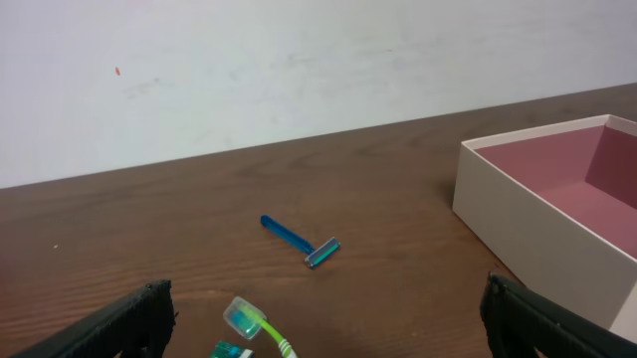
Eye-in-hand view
Prompt: By how much should the gripper move forward to bring its tips level with the blue razor?
Response: 196 mm

Prompt: Please report the left/right offset of the blue razor from the gripper.
Response: left: 4 mm

